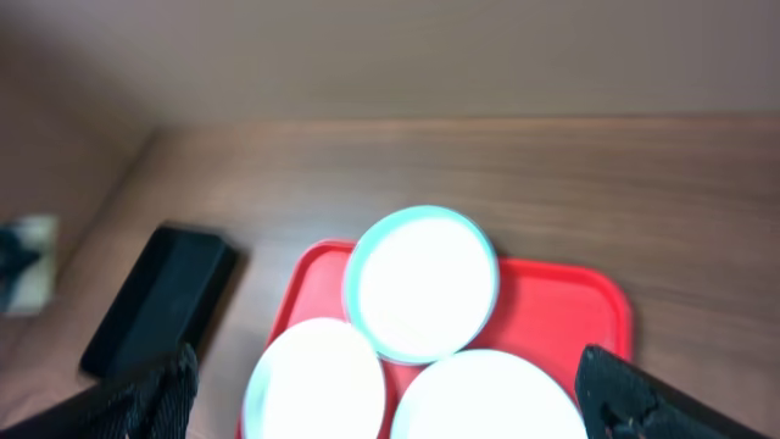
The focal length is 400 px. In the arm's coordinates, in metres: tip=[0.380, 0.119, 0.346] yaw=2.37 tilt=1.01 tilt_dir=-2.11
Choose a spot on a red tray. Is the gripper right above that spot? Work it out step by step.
Red tray: pixel (562, 311)
Going straight down, the gripper lands at: (515, 432)
Gap right in the image ≈ 0.065 m
Gap up in the image ≈ 0.114 m
Image right, in the arm's axes = (cos(yaw), sin(yaw)) = (cos(2.37), sin(2.37)) = (-0.717, 0.697)
Image up, in the arm's axes = (-sin(yaw), cos(yaw)) = (-0.697, -0.717)
Move = gap right · image right + gap up · image up = 0.065 · (-0.717, 0.697) + 0.114 · (-0.697, -0.717) = (-0.126, -0.036) m
Target = tip + move = (0.380, 0.119) + (-0.126, -0.036) = (0.254, 0.083) m
Distance to move = √((-0.126)² + (-0.036)²) = 0.131 m
Lined up (within 0.02 m)? 0.131 ≥ 0.02, so no
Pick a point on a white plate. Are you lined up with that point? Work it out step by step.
White plate: pixel (315, 389)
Going straight down, the gripper lands at: (515, 432)
Gap right in the image ≈ -0.226 m
Gap up in the image ≈ 0.048 m
Image right, in the arm's axes = (cos(yaw), sin(yaw)) = (cos(2.37), sin(2.37)) = (-0.717, 0.697)
Image up, in the arm's axes = (-sin(yaw), cos(yaw)) = (-0.697, -0.717)
Move = gap right · image right + gap up · image up = -0.226 · (-0.717, 0.697) + 0.048 · (-0.697, -0.717) = (0.129, -0.192) m
Target = tip + move = (0.380, 0.119) + (0.129, -0.192) = (0.509, -0.073) m
Distance to move = √(0.129² + (-0.192)²) = 0.231 m
Lined up (within 0.02 m)? 0.231 ≥ 0.02, so no
